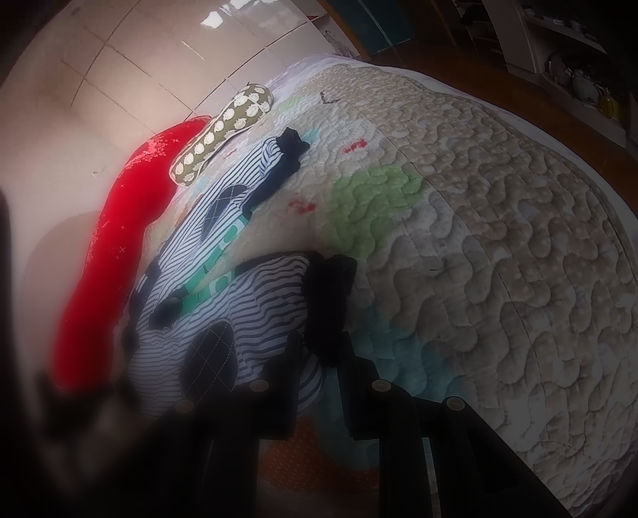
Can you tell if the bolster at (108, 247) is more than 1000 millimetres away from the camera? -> No.
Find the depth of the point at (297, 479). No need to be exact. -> ~110 millimetres.
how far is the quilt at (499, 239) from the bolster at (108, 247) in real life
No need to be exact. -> ~837 millimetres.
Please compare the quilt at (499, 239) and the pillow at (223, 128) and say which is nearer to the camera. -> The quilt.
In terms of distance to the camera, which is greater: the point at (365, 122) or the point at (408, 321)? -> The point at (365, 122).
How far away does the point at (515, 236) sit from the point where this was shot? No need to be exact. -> ~102 millimetres.
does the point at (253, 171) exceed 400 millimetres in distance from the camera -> No.
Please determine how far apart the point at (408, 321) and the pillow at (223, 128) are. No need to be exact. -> ~668 millimetres.
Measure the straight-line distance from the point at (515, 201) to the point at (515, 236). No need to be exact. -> ~26 millimetres.
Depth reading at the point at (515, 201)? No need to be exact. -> ~107 millimetres.
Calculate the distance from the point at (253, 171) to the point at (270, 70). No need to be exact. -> ~1962 millimetres.
